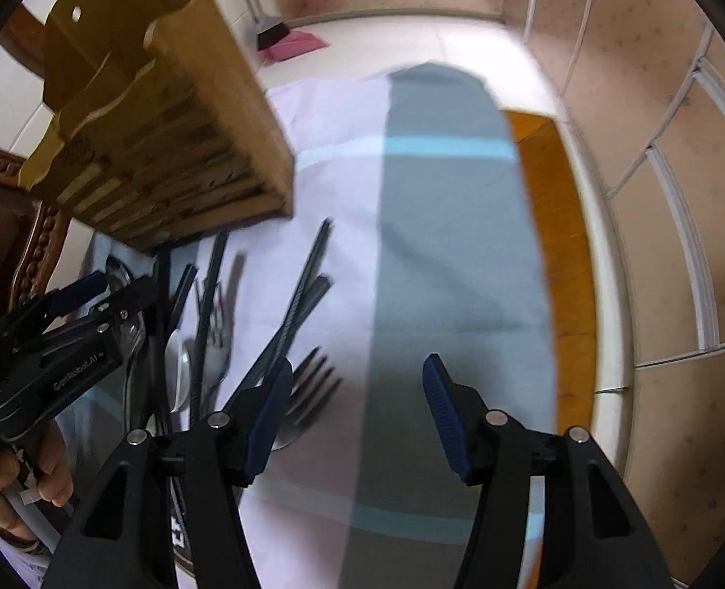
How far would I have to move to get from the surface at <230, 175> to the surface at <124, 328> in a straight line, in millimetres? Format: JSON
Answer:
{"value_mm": 125}
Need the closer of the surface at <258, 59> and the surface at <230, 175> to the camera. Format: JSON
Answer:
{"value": "surface at <230, 175>"}
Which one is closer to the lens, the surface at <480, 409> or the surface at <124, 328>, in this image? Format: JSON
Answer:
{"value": "surface at <480, 409>"}
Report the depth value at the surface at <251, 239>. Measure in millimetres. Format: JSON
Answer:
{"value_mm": 174}
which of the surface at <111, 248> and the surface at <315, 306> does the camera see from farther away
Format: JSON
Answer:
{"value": "surface at <111, 248>"}
